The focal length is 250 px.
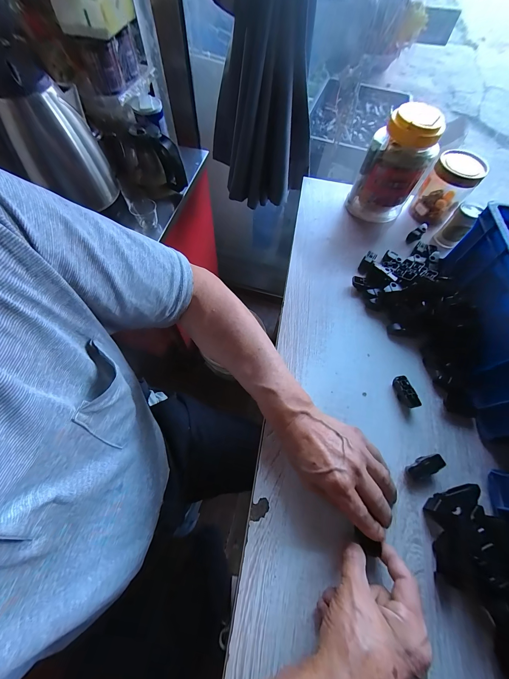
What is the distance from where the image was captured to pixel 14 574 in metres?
0.18

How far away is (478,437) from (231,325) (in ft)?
1.22

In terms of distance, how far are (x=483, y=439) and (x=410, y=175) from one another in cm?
43.7

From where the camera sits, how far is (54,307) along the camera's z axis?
0.21 m

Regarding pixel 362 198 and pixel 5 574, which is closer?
pixel 5 574

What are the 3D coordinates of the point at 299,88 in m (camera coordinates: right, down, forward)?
(0.082, -0.453, 0.456)

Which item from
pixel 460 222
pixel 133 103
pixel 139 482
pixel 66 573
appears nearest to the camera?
pixel 66 573

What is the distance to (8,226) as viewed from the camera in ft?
0.56

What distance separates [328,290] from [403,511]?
1.105ft

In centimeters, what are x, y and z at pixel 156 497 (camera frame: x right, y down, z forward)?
(-13.8, 22.1, 35.4)

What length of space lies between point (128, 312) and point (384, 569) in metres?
0.40

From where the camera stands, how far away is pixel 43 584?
0.21 metres

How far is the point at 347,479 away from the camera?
0.26 meters

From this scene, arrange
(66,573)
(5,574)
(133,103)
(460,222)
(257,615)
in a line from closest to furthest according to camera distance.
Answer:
(5,574), (66,573), (257,615), (460,222), (133,103)

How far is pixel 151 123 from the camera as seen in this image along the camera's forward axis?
55.2 centimetres

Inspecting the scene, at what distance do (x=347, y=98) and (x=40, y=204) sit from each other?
3.624 ft

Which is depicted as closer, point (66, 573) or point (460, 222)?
point (66, 573)

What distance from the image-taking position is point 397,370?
389 mm

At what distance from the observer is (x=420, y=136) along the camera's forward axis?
403 mm

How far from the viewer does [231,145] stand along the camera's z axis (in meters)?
0.63

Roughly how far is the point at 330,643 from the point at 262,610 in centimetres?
8.6

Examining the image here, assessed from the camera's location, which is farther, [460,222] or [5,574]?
[460,222]

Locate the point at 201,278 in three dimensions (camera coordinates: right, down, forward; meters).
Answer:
(-0.070, -0.081, 0.333)
